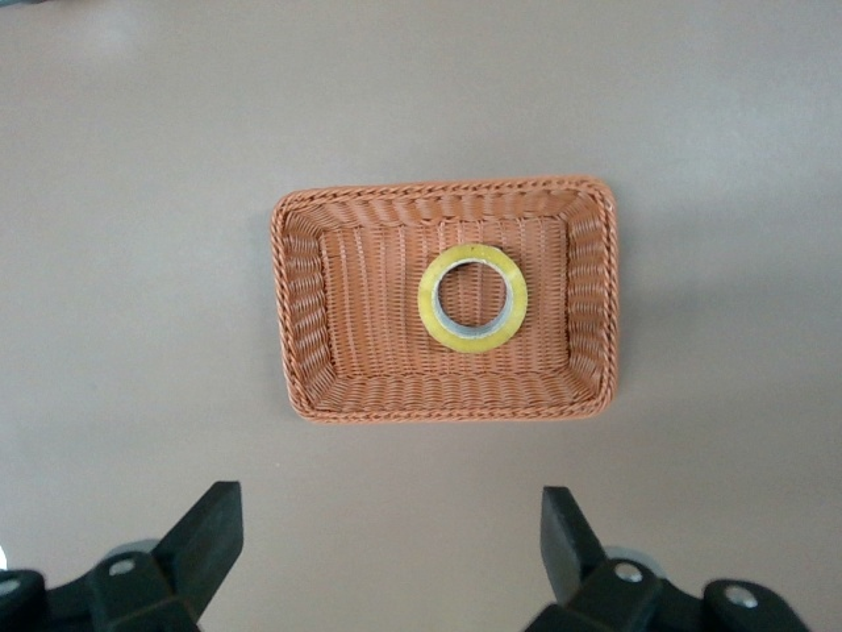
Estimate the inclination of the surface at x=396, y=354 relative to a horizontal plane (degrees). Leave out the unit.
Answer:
1
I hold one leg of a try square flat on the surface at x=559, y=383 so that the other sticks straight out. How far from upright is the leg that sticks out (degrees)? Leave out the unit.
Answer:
63
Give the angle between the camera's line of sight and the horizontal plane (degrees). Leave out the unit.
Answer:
80
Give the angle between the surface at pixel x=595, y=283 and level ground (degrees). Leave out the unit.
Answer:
68
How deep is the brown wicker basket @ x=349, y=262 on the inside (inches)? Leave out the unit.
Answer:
2.3
